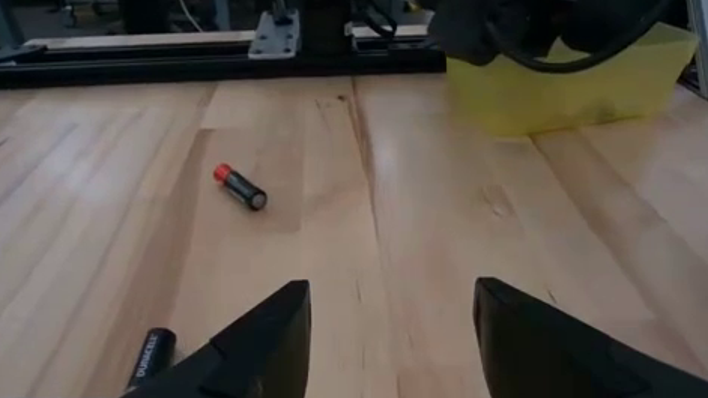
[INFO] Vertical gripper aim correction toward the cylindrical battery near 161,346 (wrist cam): down
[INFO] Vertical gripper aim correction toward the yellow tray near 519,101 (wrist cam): up
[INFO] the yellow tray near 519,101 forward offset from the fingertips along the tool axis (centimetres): 29.9
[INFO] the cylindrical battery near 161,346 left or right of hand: left
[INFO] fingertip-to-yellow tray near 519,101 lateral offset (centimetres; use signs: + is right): 12.1
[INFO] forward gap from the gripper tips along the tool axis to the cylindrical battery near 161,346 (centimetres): 9.0
